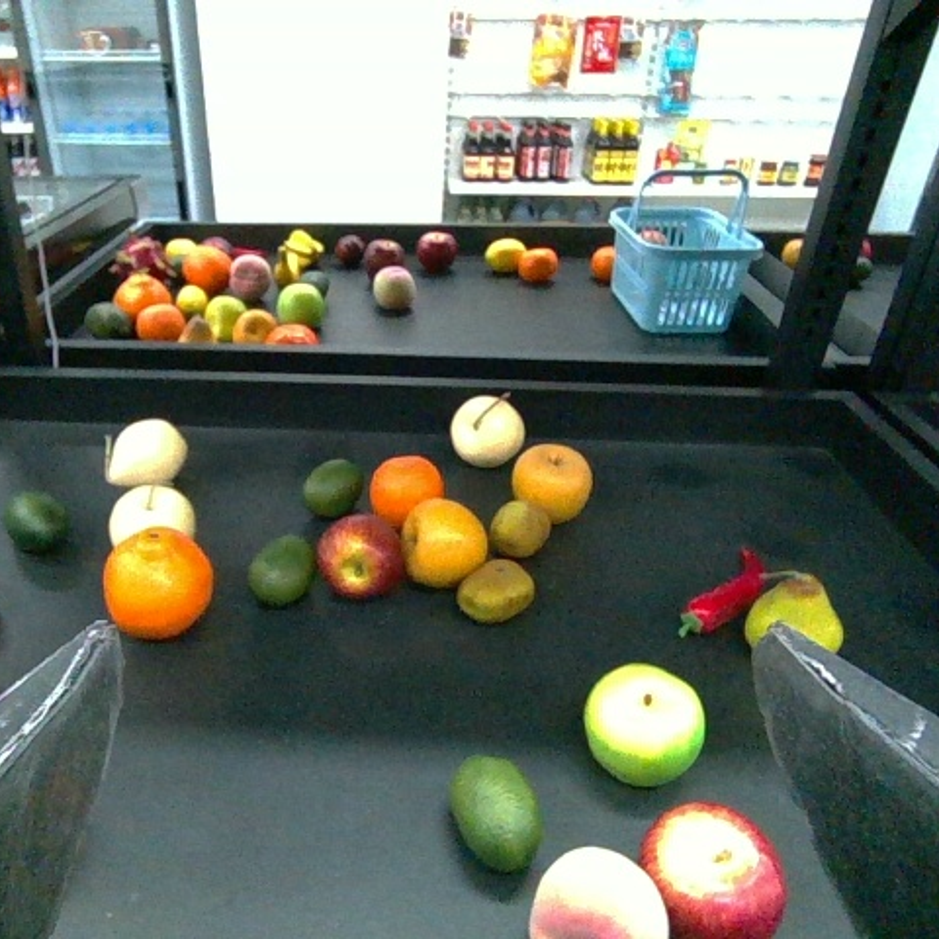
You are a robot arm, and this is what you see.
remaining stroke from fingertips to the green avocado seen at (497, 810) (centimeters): 24.8
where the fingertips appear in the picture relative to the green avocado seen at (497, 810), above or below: above
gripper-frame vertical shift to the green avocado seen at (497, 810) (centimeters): down: 36.3
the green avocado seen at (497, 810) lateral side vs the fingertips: right
